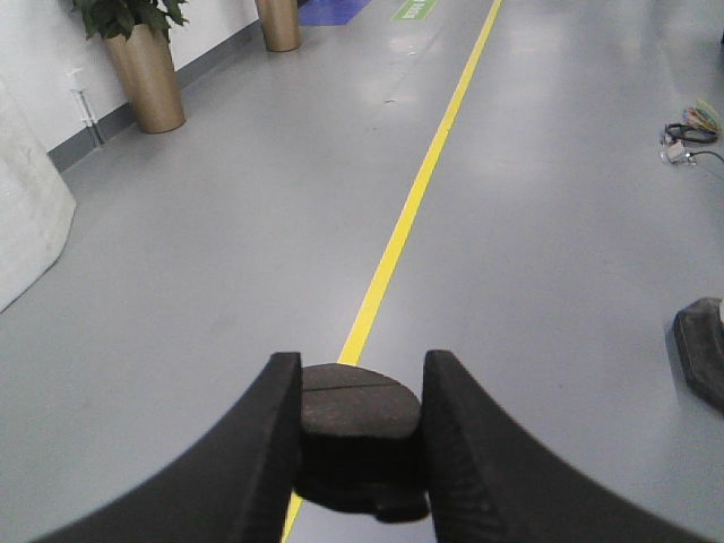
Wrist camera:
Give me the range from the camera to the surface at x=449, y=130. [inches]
101.4 in
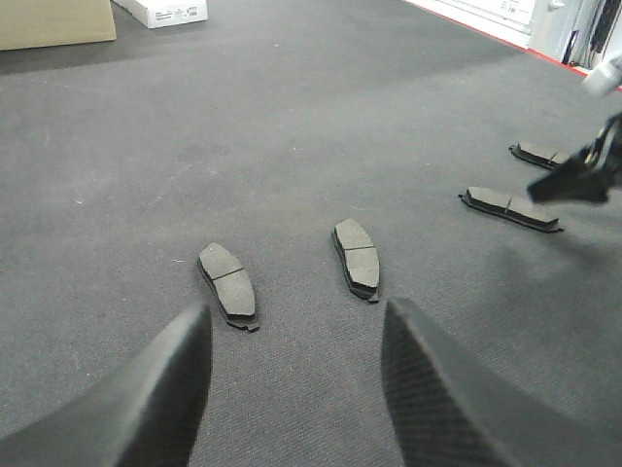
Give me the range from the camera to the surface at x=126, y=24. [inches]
41.6 in
